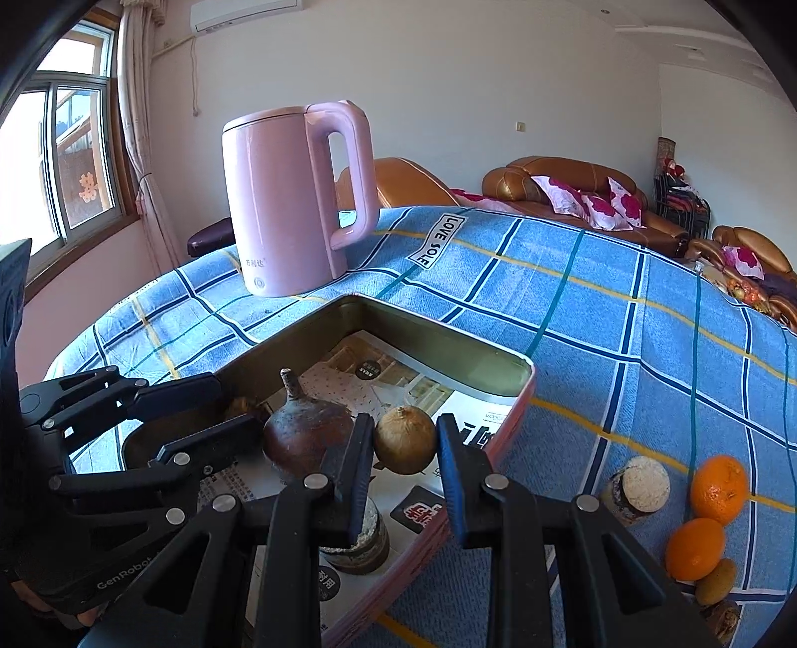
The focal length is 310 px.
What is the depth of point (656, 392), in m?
0.171
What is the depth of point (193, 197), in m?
1.614
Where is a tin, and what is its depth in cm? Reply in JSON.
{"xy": [438, 339], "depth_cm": 19.4}
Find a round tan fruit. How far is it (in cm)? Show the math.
Pixel: (404, 438)
Edges: (405, 405), (405, 475)
Size in the image = 475 - 405 = 70 px
True size ≈ 2.6 cm
Distance = focal length · true size / size in the image = 310 · 2.6 / 70 = 11.5 cm
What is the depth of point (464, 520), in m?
0.066
